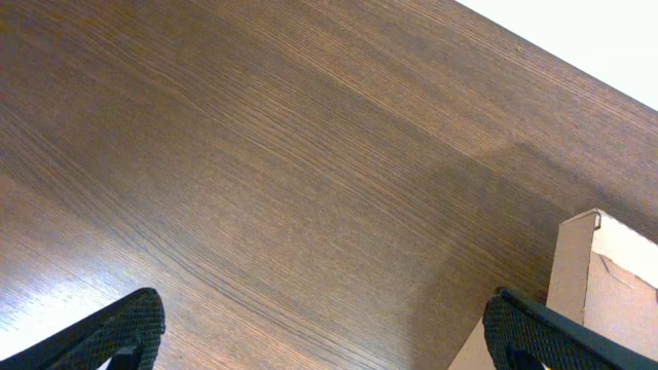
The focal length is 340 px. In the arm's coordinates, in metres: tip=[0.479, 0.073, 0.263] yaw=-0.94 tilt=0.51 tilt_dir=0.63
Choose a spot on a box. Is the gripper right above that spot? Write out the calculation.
Box: at (604, 273)
Going straight down, the gripper lands at: (329, 228)
Gap right in the image ≈ 0.266 m
Gap up in the image ≈ -0.037 m
Image right, in the arm's axes = (cos(yaw), sin(yaw)) = (cos(-0.94), sin(-0.94)) = (0.590, -0.808)
Image up, in the arm's axes = (-sin(yaw), cos(yaw)) = (0.808, 0.590)
Move = gap right × image right + gap up × image up = 0.266 × (0.590, -0.808) + (-0.037) × (0.808, 0.590) = (0.127, -0.237) m
Target = tip + move = (0.479, 0.073) + (0.127, -0.237) = (0.606, -0.164) m
Length of the move = √(0.127² + (-0.237)²) = 0.269 m
Lined up (within 0.02 m)? 0.269 ≥ 0.02, so no
